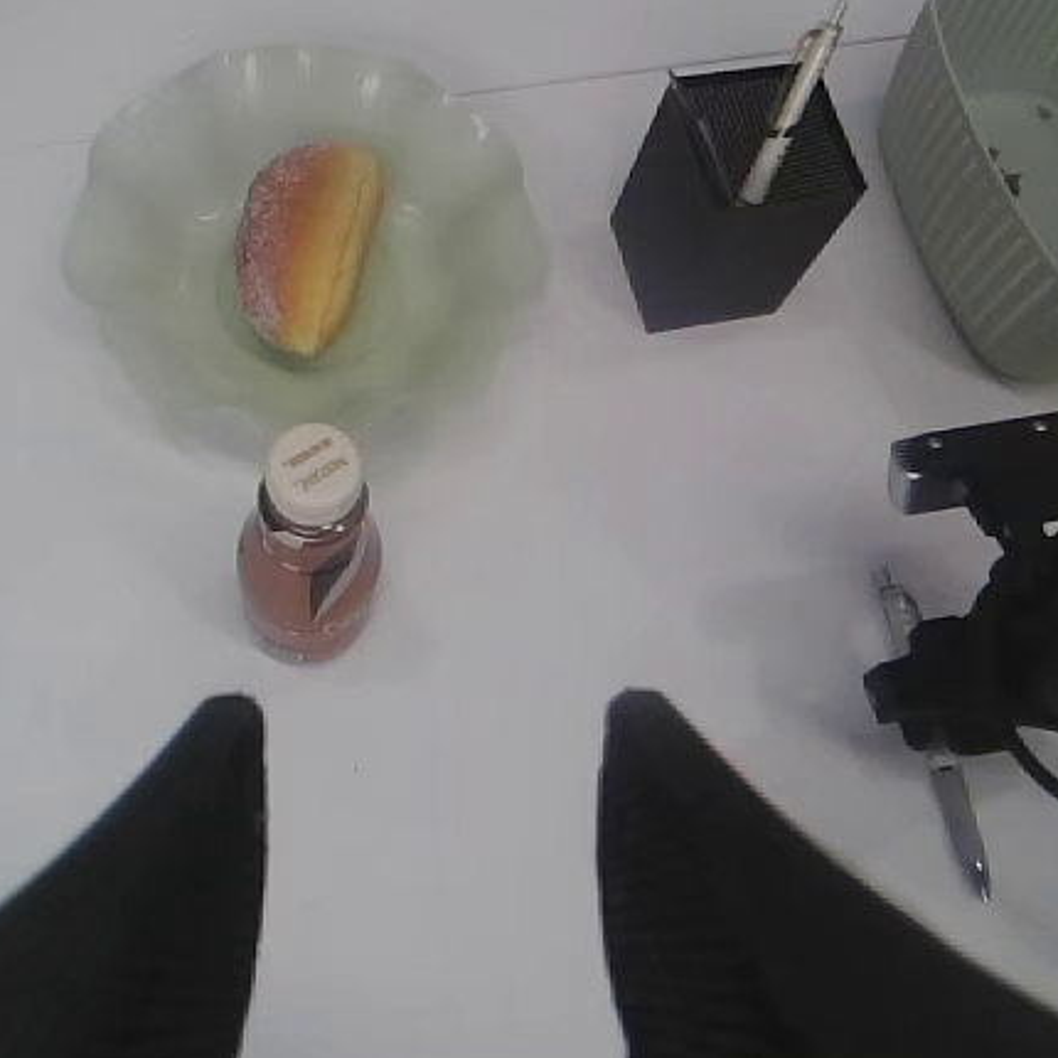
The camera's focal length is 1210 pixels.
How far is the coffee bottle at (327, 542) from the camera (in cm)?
44.6
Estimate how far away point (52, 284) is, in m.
0.595
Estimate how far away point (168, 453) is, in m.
0.564
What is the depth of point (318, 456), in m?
0.392
